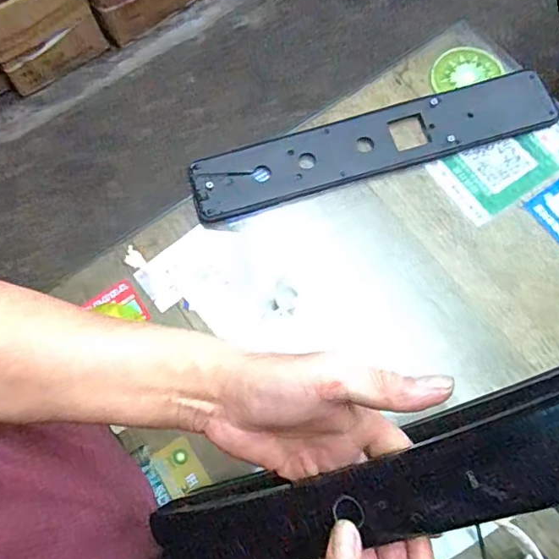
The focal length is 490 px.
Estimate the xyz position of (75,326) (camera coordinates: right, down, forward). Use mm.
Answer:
(-121, 28, 288)

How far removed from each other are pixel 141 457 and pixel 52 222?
4.410ft

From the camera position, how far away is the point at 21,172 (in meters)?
1.558

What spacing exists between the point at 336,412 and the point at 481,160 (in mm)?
407

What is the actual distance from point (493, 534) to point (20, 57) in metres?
1.698

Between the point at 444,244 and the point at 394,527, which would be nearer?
the point at 394,527

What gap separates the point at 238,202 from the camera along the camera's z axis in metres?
0.537

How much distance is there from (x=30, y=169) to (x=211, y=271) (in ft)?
4.345

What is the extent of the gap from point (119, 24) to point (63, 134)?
0.414 meters

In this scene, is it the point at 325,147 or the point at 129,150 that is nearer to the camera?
the point at 325,147

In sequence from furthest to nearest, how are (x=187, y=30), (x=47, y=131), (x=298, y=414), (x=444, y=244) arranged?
(x=187, y=30) > (x=47, y=131) > (x=444, y=244) > (x=298, y=414)

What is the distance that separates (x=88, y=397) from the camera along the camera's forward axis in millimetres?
285

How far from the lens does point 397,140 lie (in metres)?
0.566

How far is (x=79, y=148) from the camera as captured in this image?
161.8 centimetres

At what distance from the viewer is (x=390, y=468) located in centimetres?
29.4

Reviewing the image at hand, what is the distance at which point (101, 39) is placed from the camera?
5.329ft

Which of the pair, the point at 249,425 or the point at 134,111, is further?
the point at 134,111

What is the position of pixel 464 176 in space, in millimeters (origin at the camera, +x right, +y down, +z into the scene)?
(209, -116, 557)

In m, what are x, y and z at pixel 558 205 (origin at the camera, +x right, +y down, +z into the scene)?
(0.310, -0.082, 0.552)

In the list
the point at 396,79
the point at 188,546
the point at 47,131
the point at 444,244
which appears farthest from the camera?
the point at 47,131

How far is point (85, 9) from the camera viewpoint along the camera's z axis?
1501 mm

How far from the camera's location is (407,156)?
0.560m

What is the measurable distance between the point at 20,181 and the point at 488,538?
1606 mm
